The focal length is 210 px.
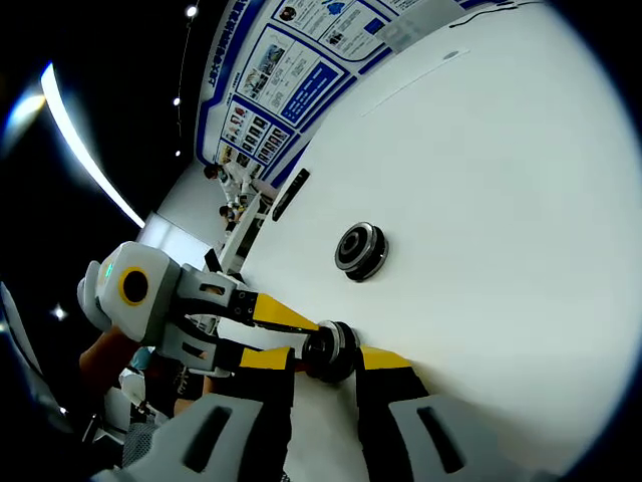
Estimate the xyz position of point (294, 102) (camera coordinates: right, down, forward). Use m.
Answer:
(-0.361, -1.705, 2.047)

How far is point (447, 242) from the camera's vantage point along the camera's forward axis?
4.37 inches

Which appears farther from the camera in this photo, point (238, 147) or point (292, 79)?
point (238, 147)

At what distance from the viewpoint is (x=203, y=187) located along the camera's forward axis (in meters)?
3.764

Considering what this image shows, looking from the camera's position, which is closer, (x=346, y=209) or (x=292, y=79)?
(x=346, y=209)

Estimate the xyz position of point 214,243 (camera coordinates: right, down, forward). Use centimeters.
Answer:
(-219.4, -10.4, 379.8)

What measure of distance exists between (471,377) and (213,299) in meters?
0.169

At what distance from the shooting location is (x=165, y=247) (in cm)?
330.4

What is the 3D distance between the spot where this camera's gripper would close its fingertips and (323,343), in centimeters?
0.5

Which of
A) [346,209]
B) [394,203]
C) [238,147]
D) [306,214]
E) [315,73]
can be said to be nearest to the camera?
[394,203]

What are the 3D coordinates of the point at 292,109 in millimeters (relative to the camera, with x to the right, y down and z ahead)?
(-396, -1674, 2151)

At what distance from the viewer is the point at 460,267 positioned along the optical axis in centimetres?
9.7

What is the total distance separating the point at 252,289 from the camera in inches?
16.04

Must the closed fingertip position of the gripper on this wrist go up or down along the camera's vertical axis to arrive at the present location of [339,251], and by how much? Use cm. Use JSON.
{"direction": "up", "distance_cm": 6.0}

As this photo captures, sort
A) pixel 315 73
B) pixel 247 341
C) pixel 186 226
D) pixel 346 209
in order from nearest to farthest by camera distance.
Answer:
1. pixel 346 209
2. pixel 247 341
3. pixel 315 73
4. pixel 186 226

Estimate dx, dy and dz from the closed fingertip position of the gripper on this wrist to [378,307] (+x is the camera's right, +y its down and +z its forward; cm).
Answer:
(3.1, -2.3, 0.7)

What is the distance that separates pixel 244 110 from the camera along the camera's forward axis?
2288 millimetres

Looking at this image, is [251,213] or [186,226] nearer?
[251,213]

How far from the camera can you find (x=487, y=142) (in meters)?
0.109

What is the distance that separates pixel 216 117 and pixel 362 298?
11.606 ft

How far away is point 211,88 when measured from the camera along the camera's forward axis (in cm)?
197.0

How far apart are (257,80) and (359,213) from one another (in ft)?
8.656

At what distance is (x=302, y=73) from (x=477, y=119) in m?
2.327

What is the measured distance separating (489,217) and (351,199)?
0.169 metres

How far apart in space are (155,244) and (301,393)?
4534 millimetres

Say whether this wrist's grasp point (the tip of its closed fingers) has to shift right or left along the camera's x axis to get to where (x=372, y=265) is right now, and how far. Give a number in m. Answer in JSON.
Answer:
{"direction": "right", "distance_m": 0.029}

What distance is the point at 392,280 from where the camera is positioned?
13.4 cm
